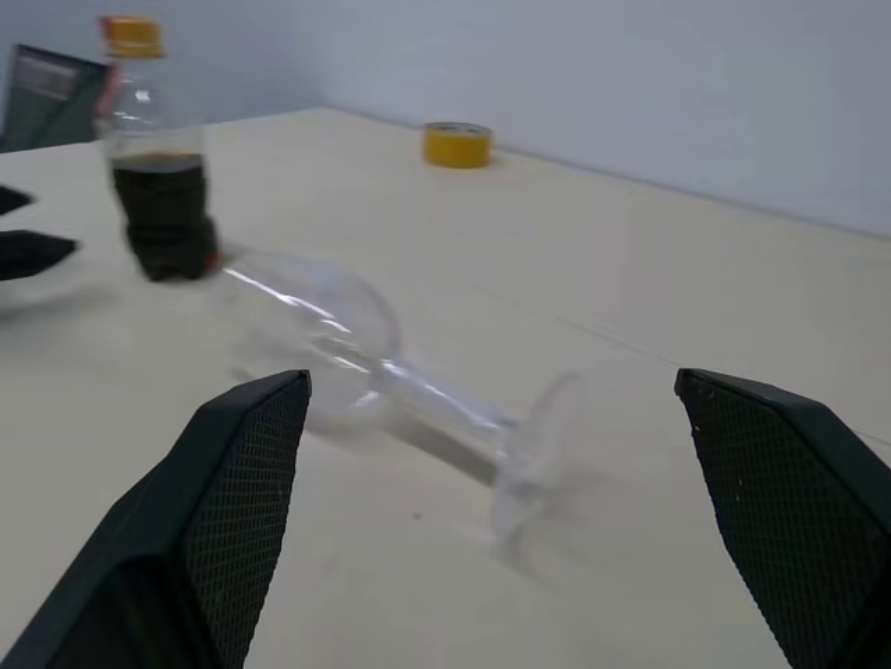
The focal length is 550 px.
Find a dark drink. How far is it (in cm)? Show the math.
Location: (162, 187)
Endpoints: (155, 153), (177, 278)
Size in the image = sqrt((177 - 155)**2 + (278 - 153)**2) = 127 px
Real size ~ 8.6 cm
Distance = focal length * real size / size in the image = 550 * 8.6 / 127 = 37.2 cm
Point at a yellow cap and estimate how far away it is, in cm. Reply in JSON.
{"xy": [131, 35], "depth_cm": 31.2}
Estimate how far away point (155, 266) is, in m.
0.367
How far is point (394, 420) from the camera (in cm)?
27.6
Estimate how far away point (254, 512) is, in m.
0.074
